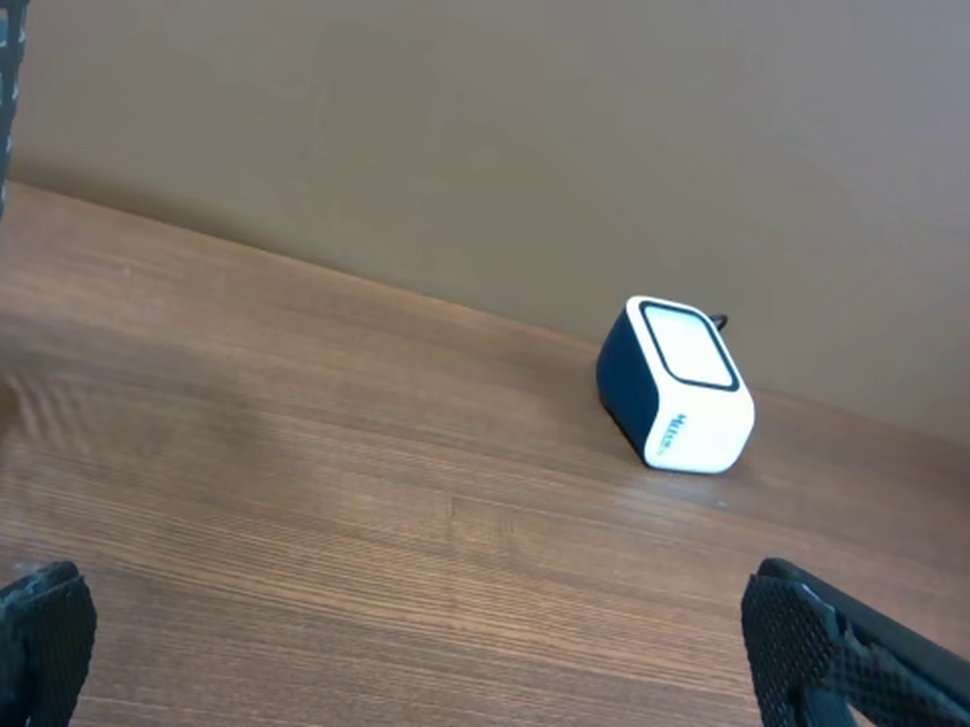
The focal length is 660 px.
> Are the gripper fingertips closer than 80 centimetres to the small white box-shaped barcode scanner? (yes/no)
Yes
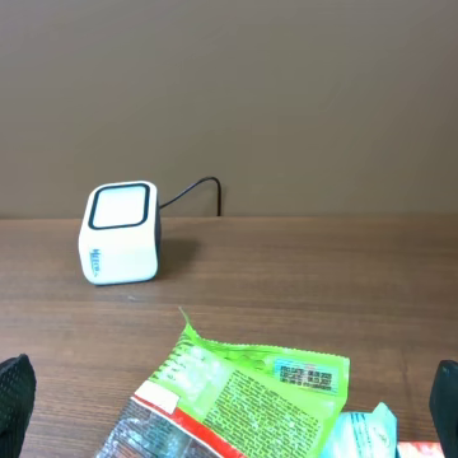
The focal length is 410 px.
> Are the gripper fingertips closer than 10 centimetres to the packet near (234, 400)? (yes/no)
No
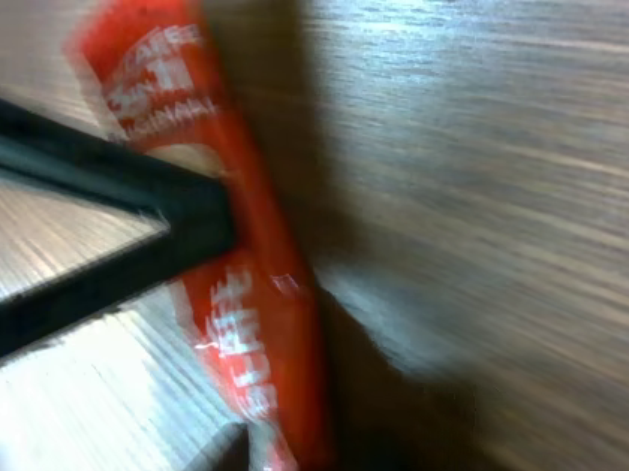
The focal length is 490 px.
> Are the gripper fingertips closer than 20 centimetres to the red packet? (yes/no)
Yes
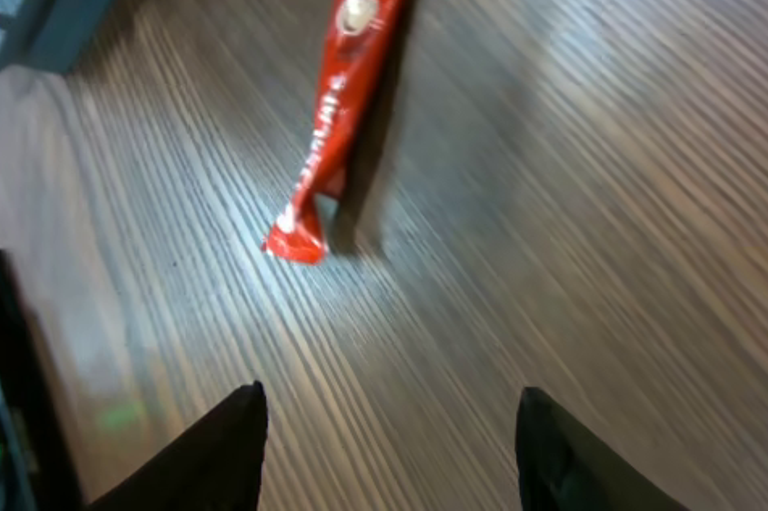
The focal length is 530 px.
> Are the gripper fingertips closer than 6 centimetres to the red snack stick? (yes/no)
No
